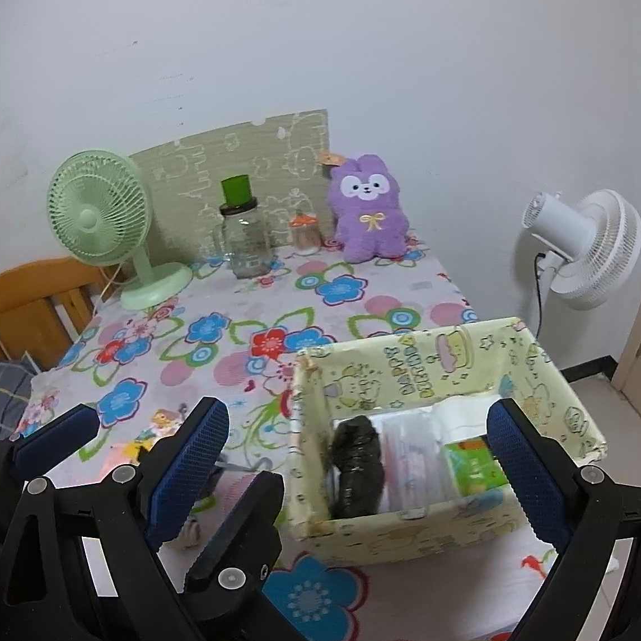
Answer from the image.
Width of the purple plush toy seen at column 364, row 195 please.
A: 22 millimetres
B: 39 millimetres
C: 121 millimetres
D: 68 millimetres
C

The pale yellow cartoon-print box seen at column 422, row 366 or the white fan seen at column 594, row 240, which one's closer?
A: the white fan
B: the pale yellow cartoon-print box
B

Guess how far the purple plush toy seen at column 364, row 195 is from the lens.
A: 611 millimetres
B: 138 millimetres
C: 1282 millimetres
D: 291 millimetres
A

